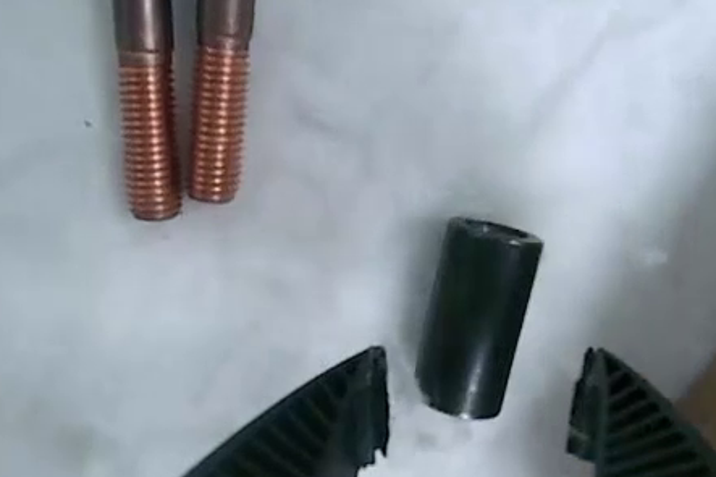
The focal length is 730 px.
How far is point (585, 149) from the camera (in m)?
0.145
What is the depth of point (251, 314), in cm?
14.9
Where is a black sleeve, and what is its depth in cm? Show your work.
Location: (479, 316)
Opposite edges: (429, 308), (520, 331)
Apparent span = sqrt((520 - 429)**2 + (331 - 308)**2) = 94 px
Real span ~ 1.8 cm
Distance = focal length * real span / apparent span = 730 * 1.8 / 94 = 14.0 cm
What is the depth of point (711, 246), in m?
0.150
